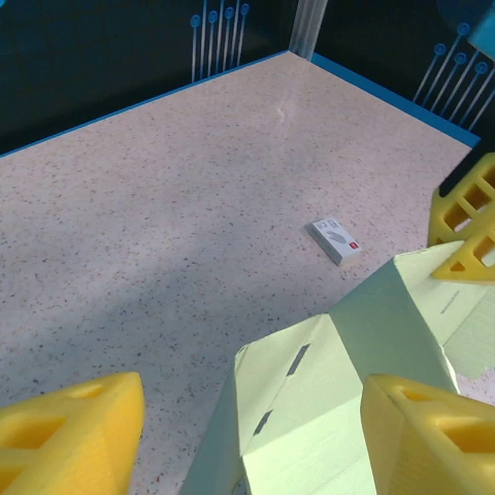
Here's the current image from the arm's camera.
The sideways correction needed to align the end effector with the small white tag at (334, 239) is 8.9 centimetres right.
To be level with the small white tag at (334, 239), the gripper must still advance 32.9 centimetres.
